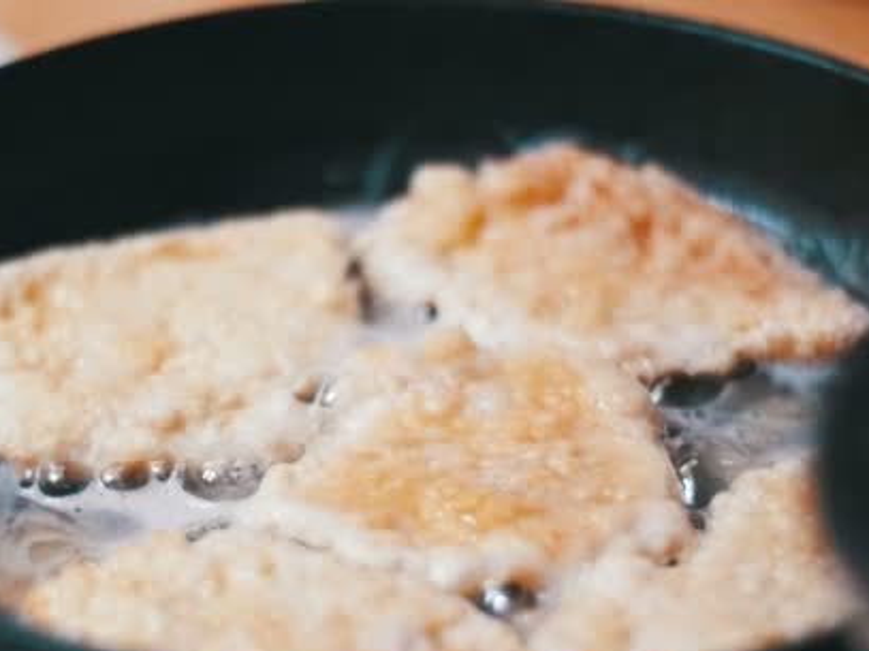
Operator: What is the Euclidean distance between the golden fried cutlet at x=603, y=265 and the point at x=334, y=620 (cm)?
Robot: About 13.0 cm apart.
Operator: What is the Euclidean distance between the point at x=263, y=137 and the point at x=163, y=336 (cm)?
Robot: About 8.0 cm apart.
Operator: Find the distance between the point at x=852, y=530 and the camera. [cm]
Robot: Roughly 32.0 cm from the viewpoint.
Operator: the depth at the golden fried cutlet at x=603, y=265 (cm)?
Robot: It's 50.7 cm away.
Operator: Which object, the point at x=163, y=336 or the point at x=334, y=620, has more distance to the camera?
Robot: The point at x=163, y=336.
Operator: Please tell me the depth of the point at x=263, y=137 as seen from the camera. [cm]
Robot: Approximately 55.9 cm.
